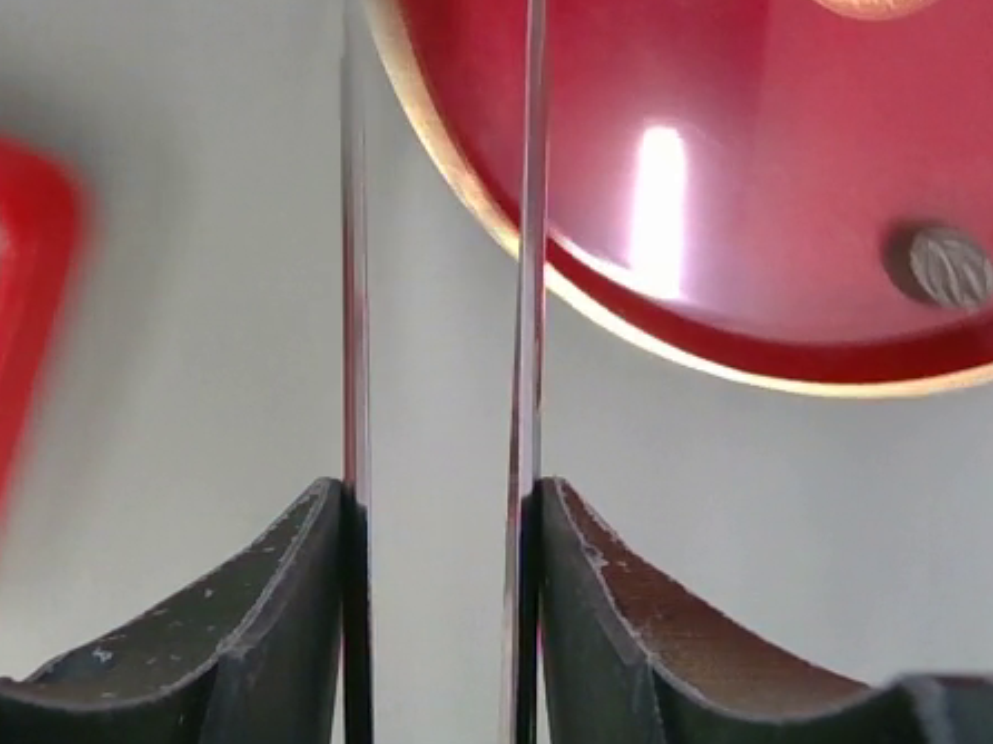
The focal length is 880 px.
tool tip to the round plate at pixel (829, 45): 20.7 centimeters
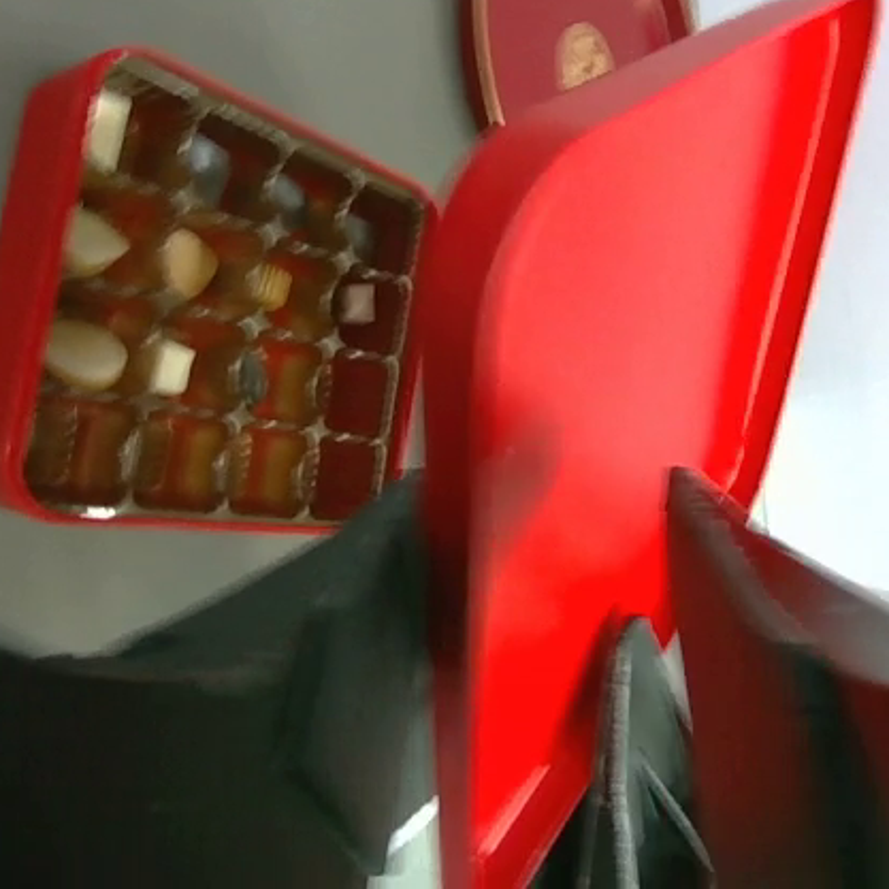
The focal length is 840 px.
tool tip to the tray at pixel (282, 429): 28.8 centimeters
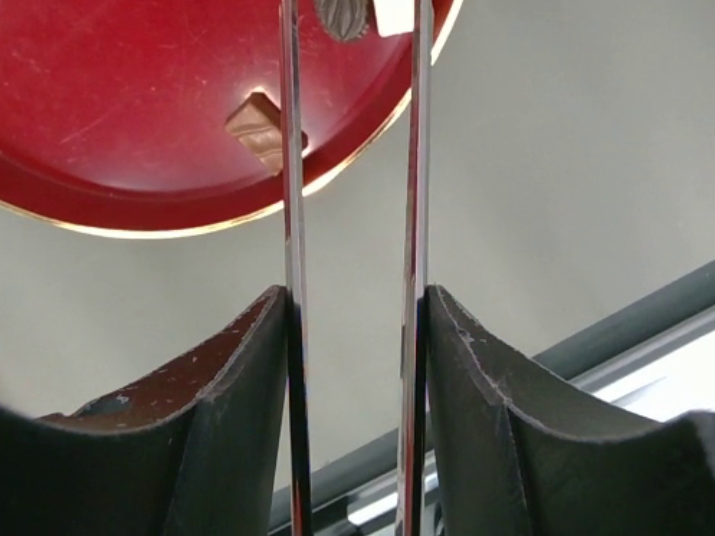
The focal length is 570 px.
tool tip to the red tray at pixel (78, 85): 19.4 centimeters
